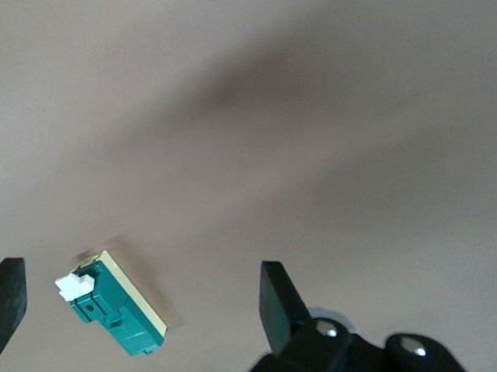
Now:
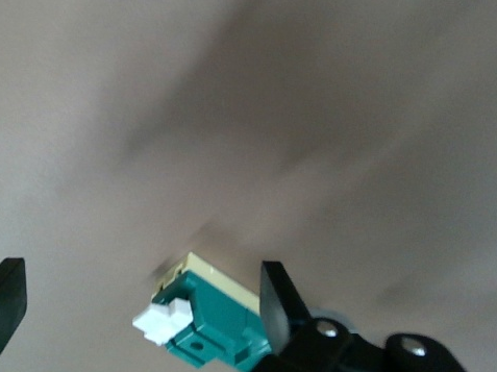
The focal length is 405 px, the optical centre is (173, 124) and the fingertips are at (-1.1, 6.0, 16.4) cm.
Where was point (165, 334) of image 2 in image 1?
[73, 294]
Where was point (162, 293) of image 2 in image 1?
[78, 270]
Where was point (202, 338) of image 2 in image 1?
[95, 303]
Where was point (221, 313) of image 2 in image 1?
[111, 292]
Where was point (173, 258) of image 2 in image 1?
[92, 251]
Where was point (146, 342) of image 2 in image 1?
[59, 298]
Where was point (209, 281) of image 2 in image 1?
[111, 271]
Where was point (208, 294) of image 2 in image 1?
[108, 278]
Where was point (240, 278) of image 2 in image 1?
[130, 275]
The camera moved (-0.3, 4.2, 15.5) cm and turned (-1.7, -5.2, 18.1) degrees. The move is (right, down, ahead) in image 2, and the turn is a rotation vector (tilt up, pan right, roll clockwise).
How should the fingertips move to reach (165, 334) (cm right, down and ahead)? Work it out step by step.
In image 1: (73, 294)
Lens distortion: small
Without the rotation = (73, 294) rotated by (1.7, 5.2, -18.1) degrees = (166, 295)
Parallax in y = 295 - 334 = -39 px
Pixels from centre = 295 - 124 = 171 px
Depth = (focal length × move down - pixels from centre × move ahead) / parallax = (405 × 4.2 - 171 × 15.5) / (-39) = (1701 - 2650.5) / (-39) = -949.5 / (-39) = 24.3 cm
Right of the camera = (x - centre x) × depth / focal length = (165 - 173) × 24.3 / 405 = -0.5 cm
Down from the camera = (y - centre y) × depth / focal length = (334 - 124) × 24.3 / 405 = 12.6 cm
Offset = (right, down, depth) - fingertips = (-0.5, 12.6, 24.3) - (-1.1, 6.0, 16.4) = (0.6, 6.6, 7.9) cm
If I closed now, would that point be between the fingertips? no
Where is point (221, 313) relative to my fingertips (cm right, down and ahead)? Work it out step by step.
In image 1: (111, 292)
Lens distortion: small
Without the rotation = (111, 292) rotated by (1.7, 5.2, -18.1) degrees = (200, 283)
Parallax in y = 283 - 313 = -30 px
Pixels from centre = 283 - 124 = 159 px
Depth = (focal length × move down - pixels from centre × move ahead) / parallax = (405 × 4.2 - 159 × 15.5) / (-30) = (1701 - 2464.5) / (-30) = -763.5 / (-30) = 25.4 cm
Right of the camera = (x - centre x) × depth / focal length = (221 - 173) × 25.4 / 405 = 3.0 cm
Down from the camera = (y - centre y) × depth / focal length = (313 - 124) × 25.4 / 405 = 11.9 cm
Offset = (right, down, depth) - fingertips = (3.0, 11.9, 25.4) - (-1.1, 6.0, 16.4) = (4.1, 5.9, 9.0) cm
If I closed now, would that point be between the fingertips? no
